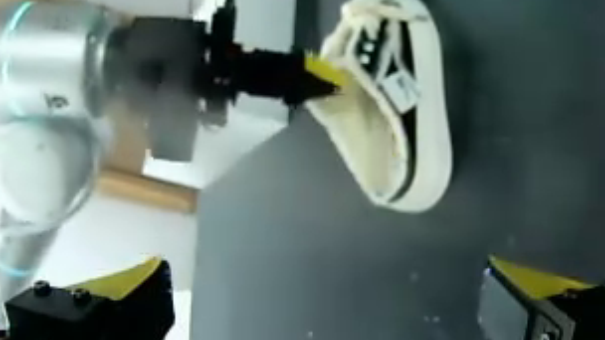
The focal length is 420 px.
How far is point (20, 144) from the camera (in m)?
0.281
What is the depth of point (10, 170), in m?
0.280
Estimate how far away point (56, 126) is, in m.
0.293
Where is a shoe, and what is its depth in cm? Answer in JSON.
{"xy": [389, 116], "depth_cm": 35.0}
